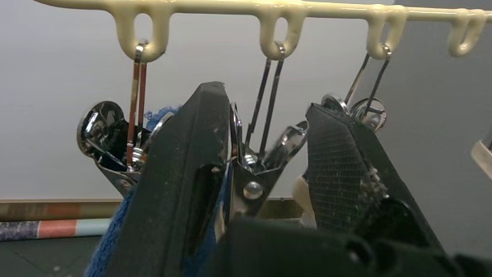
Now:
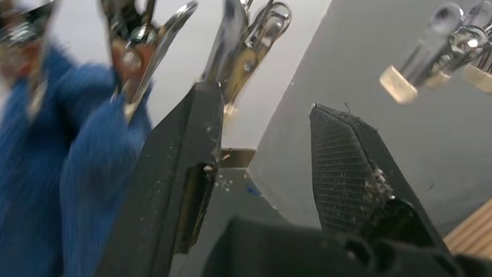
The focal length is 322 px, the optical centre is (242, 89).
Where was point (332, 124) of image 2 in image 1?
on the gripper
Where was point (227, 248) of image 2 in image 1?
on the gripper
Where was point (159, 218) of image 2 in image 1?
on the gripper
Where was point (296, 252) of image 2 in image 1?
on the gripper
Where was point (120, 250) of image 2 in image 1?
on the gripper
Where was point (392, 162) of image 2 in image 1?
on the gripper
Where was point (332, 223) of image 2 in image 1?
on the gripper
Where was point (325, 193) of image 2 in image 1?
on the gripper
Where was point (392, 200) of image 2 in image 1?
on the gripper
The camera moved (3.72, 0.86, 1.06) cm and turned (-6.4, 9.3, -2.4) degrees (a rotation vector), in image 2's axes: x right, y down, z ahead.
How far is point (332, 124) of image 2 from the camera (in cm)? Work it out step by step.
In image 1: it moves with the camera, so can't triangulate
Depth ≈ 9.0 cm
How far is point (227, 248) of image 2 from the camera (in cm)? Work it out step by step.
In image 1: it moves with the camera, so can't triangulate
Depth ≈ 4.5 cm
